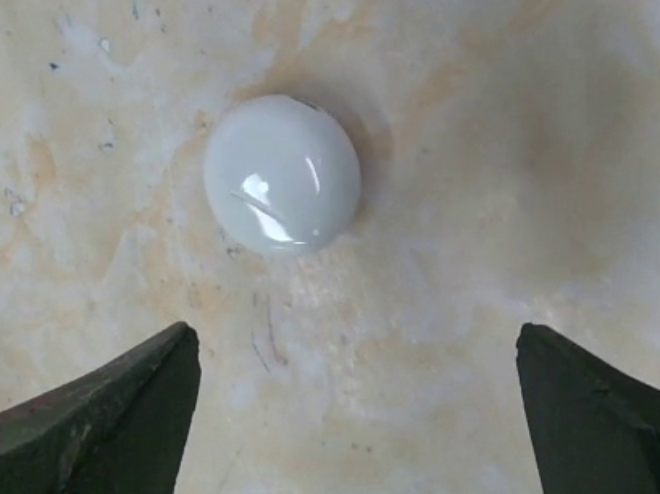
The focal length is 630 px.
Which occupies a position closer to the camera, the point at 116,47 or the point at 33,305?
the point at 116,47

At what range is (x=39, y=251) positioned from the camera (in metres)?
0.265

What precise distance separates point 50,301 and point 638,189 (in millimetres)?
229

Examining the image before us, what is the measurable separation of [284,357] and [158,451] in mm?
105

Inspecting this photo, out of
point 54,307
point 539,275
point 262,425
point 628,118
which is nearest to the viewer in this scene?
point 628,118

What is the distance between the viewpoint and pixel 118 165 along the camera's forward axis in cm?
23.4

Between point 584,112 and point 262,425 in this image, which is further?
point 262,425

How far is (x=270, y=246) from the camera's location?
19.4cm

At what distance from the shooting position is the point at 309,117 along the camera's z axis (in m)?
0.180

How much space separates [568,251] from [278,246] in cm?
8.5

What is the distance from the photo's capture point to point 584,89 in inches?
6.32

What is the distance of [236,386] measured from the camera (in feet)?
0.791

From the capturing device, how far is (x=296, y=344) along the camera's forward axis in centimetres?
22.4

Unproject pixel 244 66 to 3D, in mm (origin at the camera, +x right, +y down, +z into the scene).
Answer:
(-27, -57, 201)

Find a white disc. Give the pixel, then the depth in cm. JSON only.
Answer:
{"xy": [284, 171], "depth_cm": 18.2}

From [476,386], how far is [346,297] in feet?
0.167

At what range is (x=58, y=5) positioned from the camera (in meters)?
0.225

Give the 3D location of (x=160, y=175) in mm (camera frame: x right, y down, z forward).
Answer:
(-59, -25, 228)
